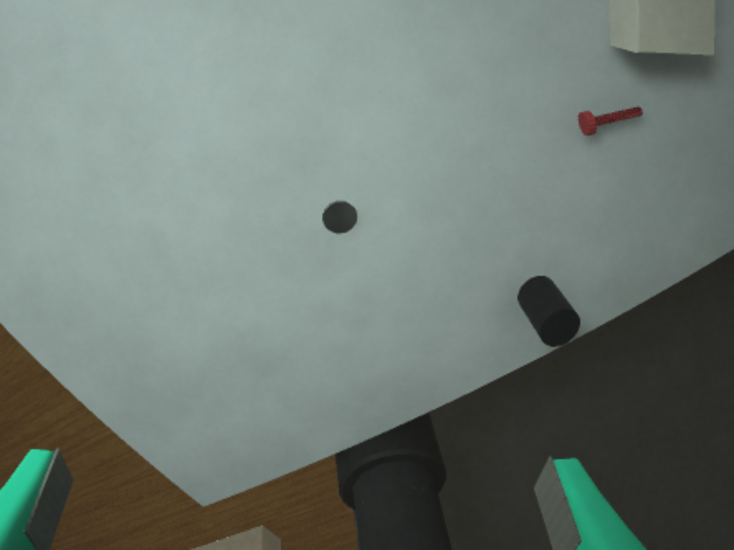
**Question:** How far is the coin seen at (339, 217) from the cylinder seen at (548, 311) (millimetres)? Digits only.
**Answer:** 140

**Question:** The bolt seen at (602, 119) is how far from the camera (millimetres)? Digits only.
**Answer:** 295

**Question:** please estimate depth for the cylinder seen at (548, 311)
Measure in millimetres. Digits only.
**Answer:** 325

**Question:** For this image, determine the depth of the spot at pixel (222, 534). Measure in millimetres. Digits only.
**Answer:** 1940

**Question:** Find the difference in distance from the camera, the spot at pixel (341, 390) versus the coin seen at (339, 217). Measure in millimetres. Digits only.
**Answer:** 69

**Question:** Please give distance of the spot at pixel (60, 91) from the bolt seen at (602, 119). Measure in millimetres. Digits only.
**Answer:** 309

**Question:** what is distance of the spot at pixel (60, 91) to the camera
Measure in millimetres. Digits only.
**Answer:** 253

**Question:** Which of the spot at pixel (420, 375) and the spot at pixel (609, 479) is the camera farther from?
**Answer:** spot at pixel (609, 479)

